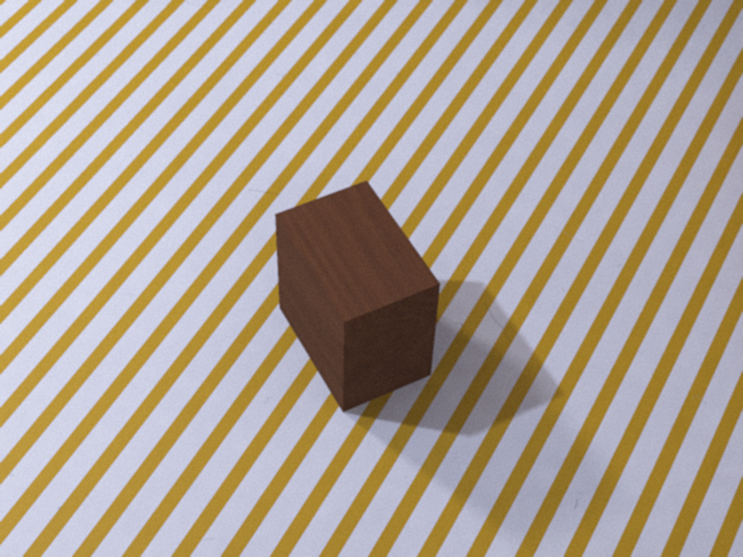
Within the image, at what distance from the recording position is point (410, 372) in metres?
0.386

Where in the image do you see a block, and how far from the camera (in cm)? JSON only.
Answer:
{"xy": [356, 294], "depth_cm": 35.7}

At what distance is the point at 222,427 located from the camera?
380 millimetres

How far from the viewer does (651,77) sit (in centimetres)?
47.6

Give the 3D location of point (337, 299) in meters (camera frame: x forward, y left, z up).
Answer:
(0.356, 0.009, -0.006)

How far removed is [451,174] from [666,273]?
0.252ft

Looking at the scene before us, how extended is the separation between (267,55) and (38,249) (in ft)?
0.372

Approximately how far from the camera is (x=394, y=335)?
14.48 inches

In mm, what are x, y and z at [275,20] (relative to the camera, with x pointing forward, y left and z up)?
(491, 35, 94)

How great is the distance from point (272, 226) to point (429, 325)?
0.257 feet

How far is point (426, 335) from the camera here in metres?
0.376

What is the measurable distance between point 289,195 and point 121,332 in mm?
74

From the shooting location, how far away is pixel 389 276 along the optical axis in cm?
36.1

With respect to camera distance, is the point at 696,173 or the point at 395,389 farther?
the point at 696,173

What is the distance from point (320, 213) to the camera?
0.375 metres

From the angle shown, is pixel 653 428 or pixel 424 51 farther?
pixel 424 51

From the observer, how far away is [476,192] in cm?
43.9

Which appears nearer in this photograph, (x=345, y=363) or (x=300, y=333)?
(x=345, y=363)
